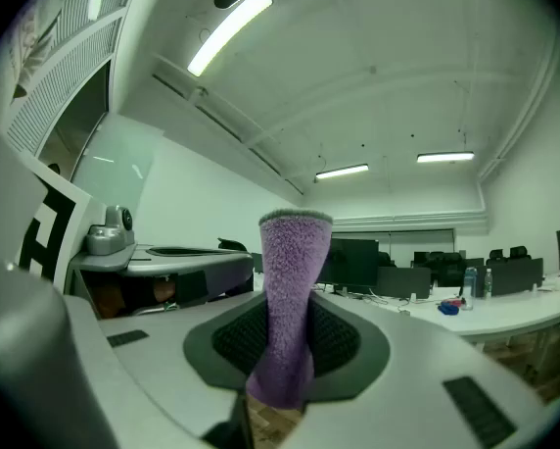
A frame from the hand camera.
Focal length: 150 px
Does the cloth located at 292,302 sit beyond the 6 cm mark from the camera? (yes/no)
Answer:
Yes
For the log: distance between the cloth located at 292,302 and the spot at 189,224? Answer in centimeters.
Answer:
260 cm
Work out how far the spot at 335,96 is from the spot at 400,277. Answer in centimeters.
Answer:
256 cm
